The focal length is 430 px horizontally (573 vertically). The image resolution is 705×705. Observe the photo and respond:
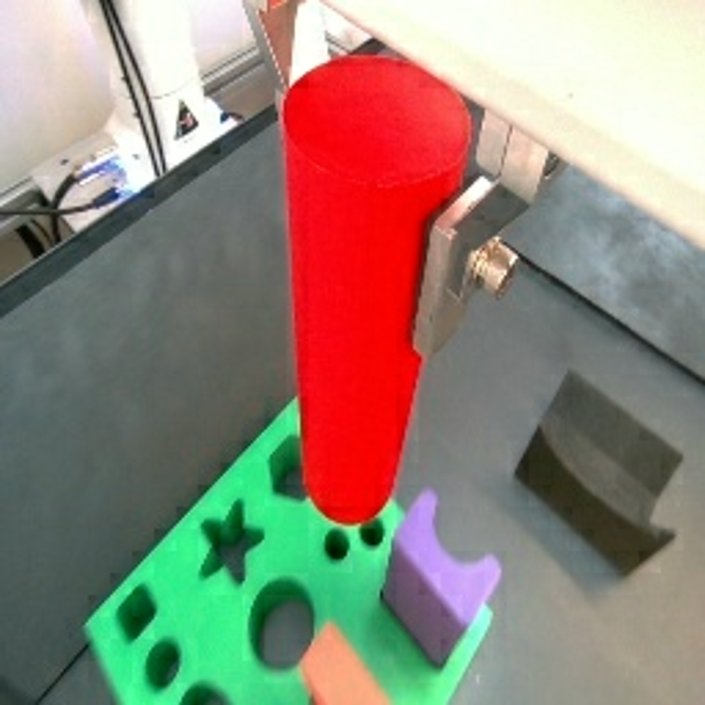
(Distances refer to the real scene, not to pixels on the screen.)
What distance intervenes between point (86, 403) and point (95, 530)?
0.084m

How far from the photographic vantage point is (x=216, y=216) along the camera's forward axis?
0.430 metres

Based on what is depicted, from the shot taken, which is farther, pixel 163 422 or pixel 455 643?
pixel 163 422

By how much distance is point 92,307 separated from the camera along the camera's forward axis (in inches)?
14.59

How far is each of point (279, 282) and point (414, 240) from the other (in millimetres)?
360

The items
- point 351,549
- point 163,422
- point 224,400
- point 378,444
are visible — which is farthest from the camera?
point 224,400

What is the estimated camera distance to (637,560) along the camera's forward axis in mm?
379

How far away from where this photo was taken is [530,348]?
0.529 m

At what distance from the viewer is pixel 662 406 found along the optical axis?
490 millimetres

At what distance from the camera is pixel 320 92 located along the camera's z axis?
126 millimetres

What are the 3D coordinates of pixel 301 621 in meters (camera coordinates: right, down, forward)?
(-0.037, 0.174, 0.376)

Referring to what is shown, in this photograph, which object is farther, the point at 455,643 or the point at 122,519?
the point at 122,519

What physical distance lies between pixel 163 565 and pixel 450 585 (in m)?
0.239

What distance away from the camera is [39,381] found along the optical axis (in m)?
0.349

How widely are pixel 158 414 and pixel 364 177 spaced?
1.156ft

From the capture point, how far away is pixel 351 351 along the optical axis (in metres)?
0.146

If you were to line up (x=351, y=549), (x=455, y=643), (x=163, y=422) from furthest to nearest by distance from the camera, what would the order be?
(x=163, y=422) → (x=351, y=549) → (x=455, y=643)

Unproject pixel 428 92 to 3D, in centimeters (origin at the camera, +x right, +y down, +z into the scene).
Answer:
(2.6, -6.1, 13.2)

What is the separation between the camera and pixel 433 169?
0.365 ft

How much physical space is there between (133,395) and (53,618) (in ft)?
0.494

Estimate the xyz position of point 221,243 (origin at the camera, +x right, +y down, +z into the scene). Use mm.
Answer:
(-123, -84, 433)

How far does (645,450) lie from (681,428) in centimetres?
8.3

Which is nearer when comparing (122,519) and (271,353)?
(122,519)
